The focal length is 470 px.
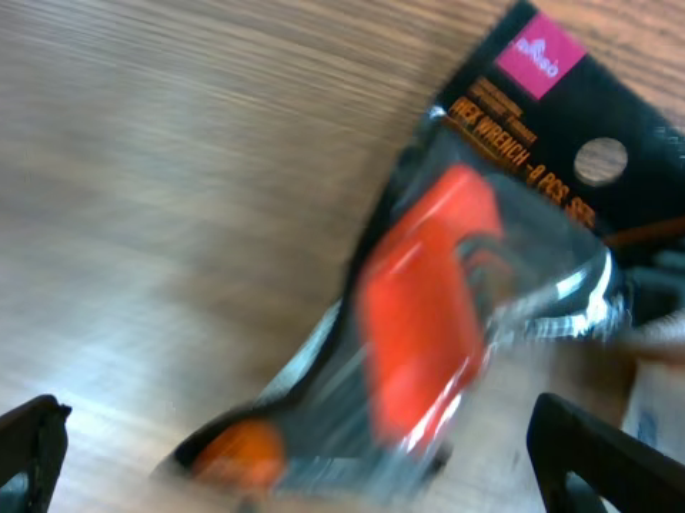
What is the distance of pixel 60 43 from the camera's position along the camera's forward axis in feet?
0.38

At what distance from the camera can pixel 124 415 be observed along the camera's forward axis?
0.14 m

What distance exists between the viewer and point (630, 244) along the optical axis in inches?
4.39

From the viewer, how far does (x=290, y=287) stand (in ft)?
0.43

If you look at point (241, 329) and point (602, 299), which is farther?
point (241, 329)

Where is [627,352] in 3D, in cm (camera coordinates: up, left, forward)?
(-2.8, -8.1, 13.9)

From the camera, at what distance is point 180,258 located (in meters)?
0.13

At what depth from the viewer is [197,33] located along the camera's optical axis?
11.8 cm

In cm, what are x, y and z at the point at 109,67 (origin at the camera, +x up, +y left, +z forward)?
(5.1, 6.2, 11.8)

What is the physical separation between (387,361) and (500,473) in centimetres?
7.1

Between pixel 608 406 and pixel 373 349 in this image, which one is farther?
pixel 608 406

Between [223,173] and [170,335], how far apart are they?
50 millimetres

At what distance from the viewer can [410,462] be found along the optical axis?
99 millimetres

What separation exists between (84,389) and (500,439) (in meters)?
0.13

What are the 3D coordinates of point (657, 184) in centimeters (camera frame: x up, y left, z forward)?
(1.5, -6.7, 10.5)

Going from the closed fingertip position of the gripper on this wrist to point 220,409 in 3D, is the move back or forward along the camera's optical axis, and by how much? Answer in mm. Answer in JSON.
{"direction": "forward", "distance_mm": 42}

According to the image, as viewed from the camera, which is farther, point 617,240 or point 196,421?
point 196,421

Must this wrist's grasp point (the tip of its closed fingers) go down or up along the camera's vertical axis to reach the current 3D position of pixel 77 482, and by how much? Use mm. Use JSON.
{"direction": "down", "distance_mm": 38}

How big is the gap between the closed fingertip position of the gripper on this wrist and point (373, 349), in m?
0.02

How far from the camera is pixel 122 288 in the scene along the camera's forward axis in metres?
0.13

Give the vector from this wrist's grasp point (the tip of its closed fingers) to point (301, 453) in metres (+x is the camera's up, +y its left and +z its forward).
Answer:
(-0.010, -0.001, 0.008)

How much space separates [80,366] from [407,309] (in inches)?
3.90

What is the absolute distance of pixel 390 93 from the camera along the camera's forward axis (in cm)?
12.3

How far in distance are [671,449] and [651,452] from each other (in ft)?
0.21

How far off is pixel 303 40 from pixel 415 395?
0.09 m
